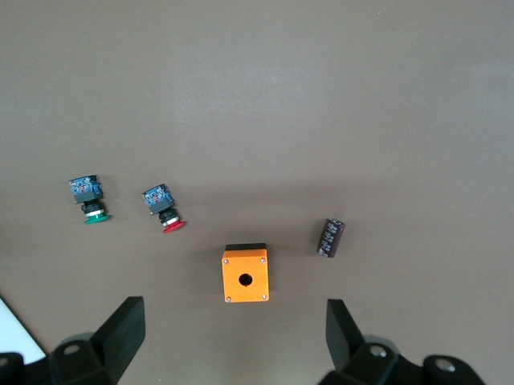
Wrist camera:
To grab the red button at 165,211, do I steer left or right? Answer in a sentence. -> Measured against the claw, the red button at 165,211 lies left.
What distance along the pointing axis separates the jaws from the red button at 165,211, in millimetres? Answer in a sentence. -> The approach depth from the fingertips to the red button at 165,211 is about 358 millimetres.
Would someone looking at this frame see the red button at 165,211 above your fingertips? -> Yes.
